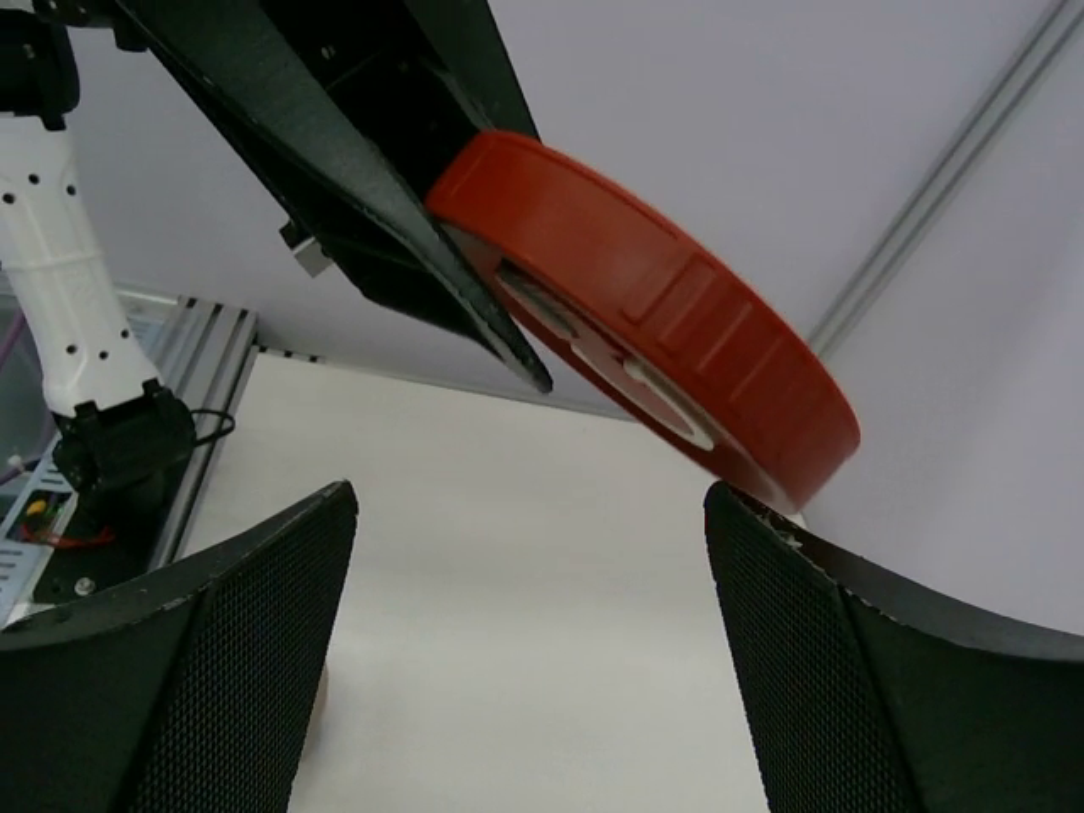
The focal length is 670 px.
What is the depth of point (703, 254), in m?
0.110
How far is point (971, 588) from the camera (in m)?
0.638
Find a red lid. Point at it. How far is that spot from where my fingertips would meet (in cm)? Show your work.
Where the fingertips would meet: pixel (525, 502), depth ≈ 14.9 cm
Red lid: pixel (634, 304), depth ≈ 11.0 cm
Forward = object depth − fingertip depth = 11.0 − 14.9 = -3.9 cm
Right of the fingertips ≈ 1.9 cm
Down from the fingertips ≈ -3.8 cm
Distance = √(forward² + right² + down²) = √((-3.9)² + 1.9² + (-3.8)²) = 5.8 cm
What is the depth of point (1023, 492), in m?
0.605
